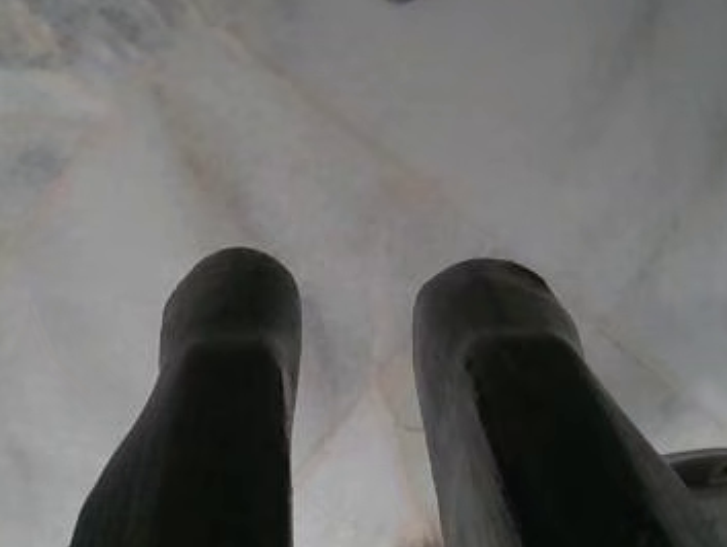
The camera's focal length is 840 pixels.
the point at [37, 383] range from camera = 0.652 meters
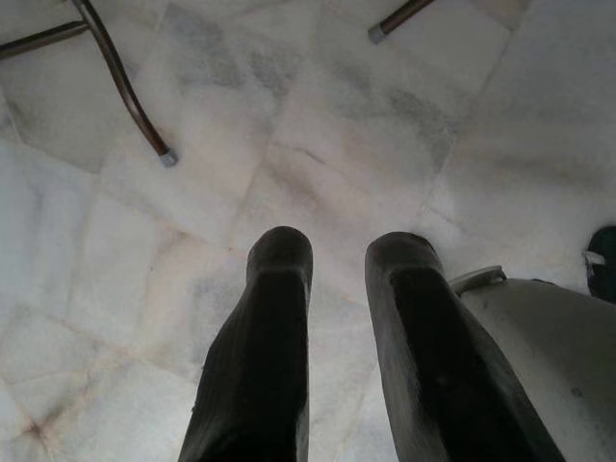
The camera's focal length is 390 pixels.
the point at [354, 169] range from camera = 0.616 meters
